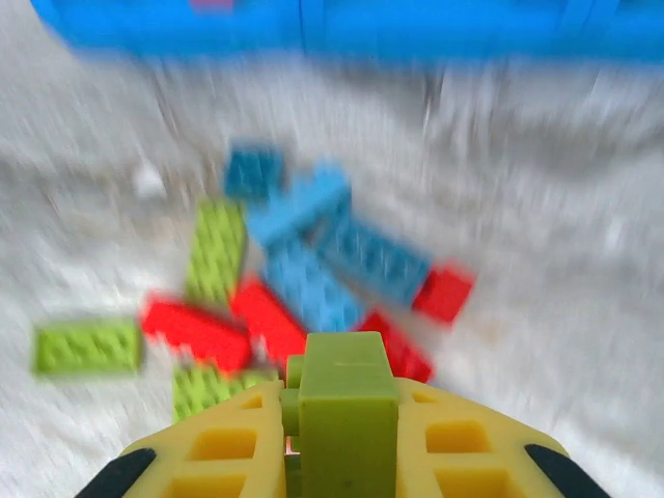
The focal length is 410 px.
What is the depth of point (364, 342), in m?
0.087
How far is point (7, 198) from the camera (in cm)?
27.4
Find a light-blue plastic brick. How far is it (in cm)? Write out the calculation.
Pixel: (319, 194)
Edge pixels: (248, 230), (346, 179)
Size in pixels = √((346 - 248)² + (230 - 179)²) = 110 px
True size ≈ 6.2 cm
Depth = focal length × true size / size in pixels = 410 × 6.2 / 110 = 23.1 cm
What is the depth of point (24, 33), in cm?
29.6
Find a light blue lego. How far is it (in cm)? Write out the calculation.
Pixel: (381, 264)
Edge pixels: (325, 230), (420, 287)
Size in pixels = √((420 - 325)² + (287 - 230)²) = 111 px
True size ≈ 6.3 cm
Depth = focal length × true size / size in pixels = 410 × 6.3 / 111 = 23.3 cm
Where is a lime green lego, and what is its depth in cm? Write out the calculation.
Pixel: (86, 347)
Edge pixels: (36, 348), (141, 344)
Size in pixels = √((141 - 36)² + (348 - 344)²) = 105 px
True size ≈ 6.5 cm
Depth = focal length × true size / size in pixels = 410 × 6.5 / 105 = 25.4 cm
